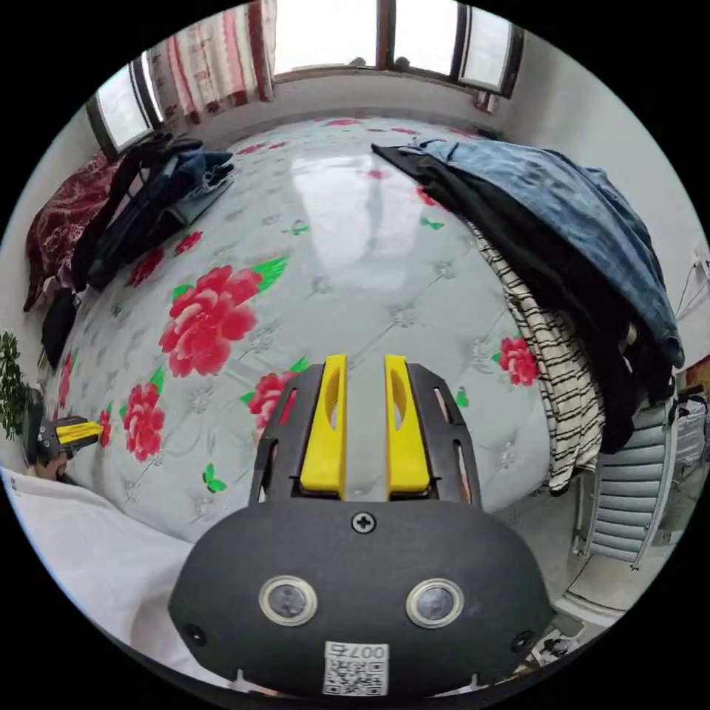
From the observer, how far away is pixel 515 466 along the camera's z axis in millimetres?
187

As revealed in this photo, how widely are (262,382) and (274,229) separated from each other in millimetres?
273

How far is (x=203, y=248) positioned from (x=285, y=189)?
22.2cm

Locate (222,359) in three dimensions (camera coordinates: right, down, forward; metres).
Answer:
(-0.172, -0.005, 0.231)

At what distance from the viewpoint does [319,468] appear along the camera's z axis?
63 millimetres

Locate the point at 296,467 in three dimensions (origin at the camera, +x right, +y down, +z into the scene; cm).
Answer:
(-2.1, 3.5, 6.3)

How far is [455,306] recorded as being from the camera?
0.254m

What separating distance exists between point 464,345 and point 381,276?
142mm

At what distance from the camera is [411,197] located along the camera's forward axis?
0.337 m

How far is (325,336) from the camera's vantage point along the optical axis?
0.781 ft

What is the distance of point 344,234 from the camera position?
0.295 meters

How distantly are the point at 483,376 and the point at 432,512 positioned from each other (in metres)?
0.224

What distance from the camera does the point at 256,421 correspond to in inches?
8.21

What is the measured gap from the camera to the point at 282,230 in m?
0.303

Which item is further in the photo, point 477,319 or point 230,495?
point 477,319

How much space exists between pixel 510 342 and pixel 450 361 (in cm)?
10.4

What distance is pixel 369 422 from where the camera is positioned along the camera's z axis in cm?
20.7

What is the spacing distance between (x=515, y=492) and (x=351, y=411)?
22.4cm

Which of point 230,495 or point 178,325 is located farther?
point 178,325

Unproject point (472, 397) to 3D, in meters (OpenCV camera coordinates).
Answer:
(0.131, 0.039, 0.215)
